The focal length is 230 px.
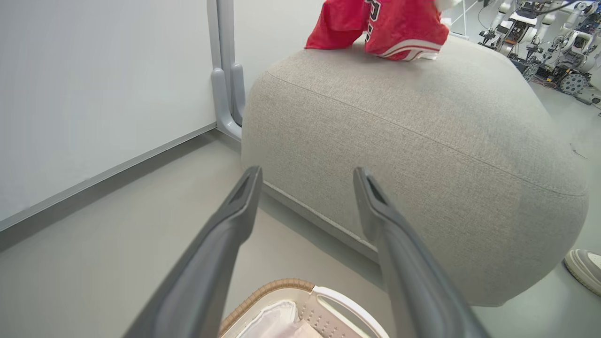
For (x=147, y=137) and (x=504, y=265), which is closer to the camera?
(x=504, y=265)

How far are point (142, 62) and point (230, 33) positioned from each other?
0.25 m

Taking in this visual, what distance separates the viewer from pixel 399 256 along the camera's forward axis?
0.07 m

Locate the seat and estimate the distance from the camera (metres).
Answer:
[413,154], 0.306 metres

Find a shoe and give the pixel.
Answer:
[584,267]

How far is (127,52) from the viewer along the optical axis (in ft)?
1.42

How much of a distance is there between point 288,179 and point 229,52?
432 mm

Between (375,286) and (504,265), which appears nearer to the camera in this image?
(504,265)

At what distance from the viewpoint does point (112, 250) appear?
1.448ft

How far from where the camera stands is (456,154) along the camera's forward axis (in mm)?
292

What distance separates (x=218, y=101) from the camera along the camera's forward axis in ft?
2.20

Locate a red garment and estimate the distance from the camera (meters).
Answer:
[389, 28], 0.388 meters

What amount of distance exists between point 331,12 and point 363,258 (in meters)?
0.51

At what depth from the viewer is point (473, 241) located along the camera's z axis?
0.30 metres

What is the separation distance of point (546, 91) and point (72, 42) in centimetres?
319.5

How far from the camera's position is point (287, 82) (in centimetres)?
39.0

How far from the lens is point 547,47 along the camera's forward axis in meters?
2.03

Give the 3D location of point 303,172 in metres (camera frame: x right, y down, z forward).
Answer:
(0.004, 0.021, 0.409)

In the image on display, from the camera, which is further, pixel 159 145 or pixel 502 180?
pixel 159 145

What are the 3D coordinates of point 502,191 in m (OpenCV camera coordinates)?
(0.249, 0.038, 0.274)

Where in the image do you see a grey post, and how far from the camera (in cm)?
[225,70], 65.8 cm
